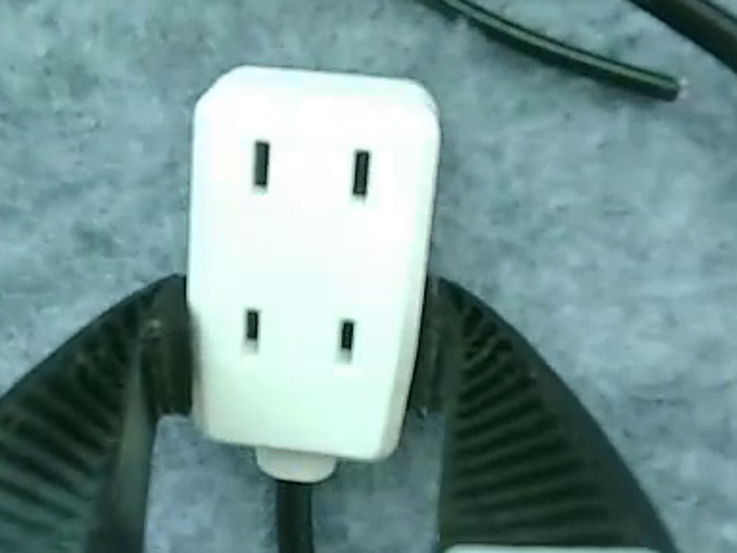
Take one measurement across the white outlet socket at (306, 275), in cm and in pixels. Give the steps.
Physical size ≈ 3.0 cm
Edges: (189, 266), (424, 285)
Apparent size = √((424 - 189)² + (285 - 266)²) = 236 px
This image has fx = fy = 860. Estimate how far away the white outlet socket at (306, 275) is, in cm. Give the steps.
Depth = focal length × physical size / apparent size = 860 × 3.0 / 236 = 10.9 cm
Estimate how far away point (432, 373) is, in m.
0.111
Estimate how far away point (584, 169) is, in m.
0.115
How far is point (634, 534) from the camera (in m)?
0.080
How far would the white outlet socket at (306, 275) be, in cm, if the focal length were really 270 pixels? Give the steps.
Depth = focal length × physical size / apparent size = 270 × 3.0 / 236 = 3.4 cm
